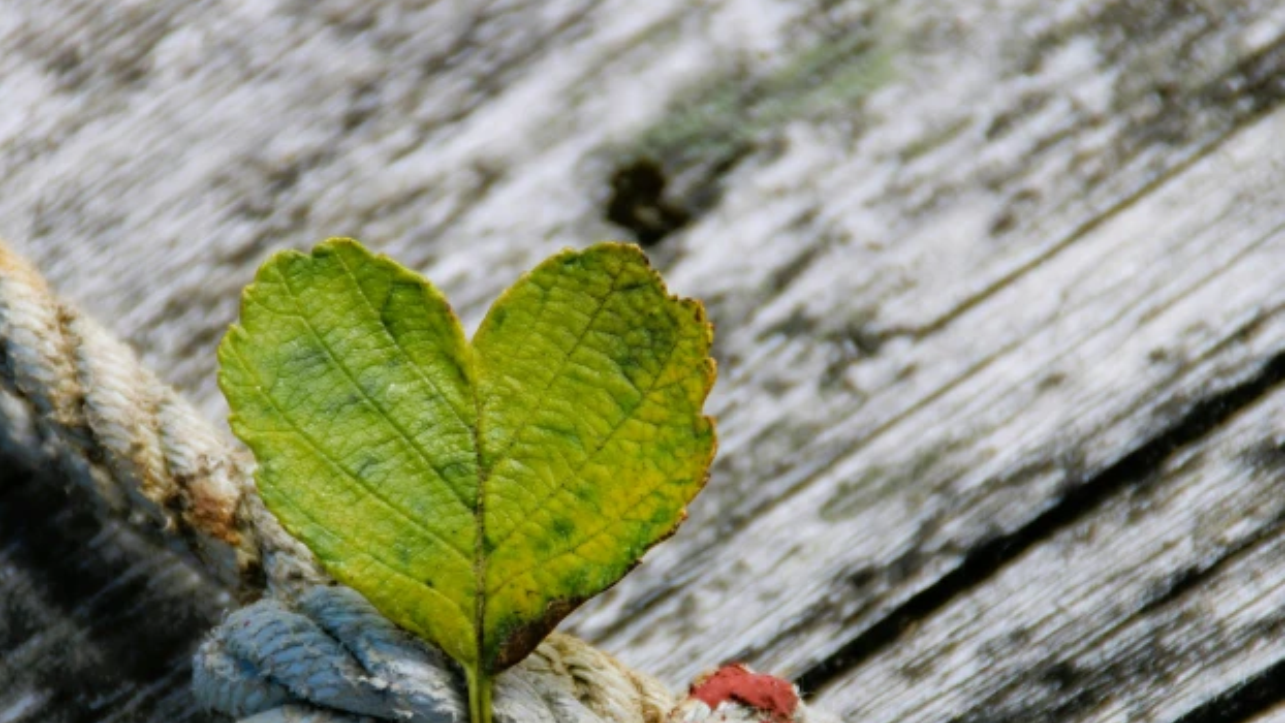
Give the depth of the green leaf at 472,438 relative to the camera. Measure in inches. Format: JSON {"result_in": 9.9}
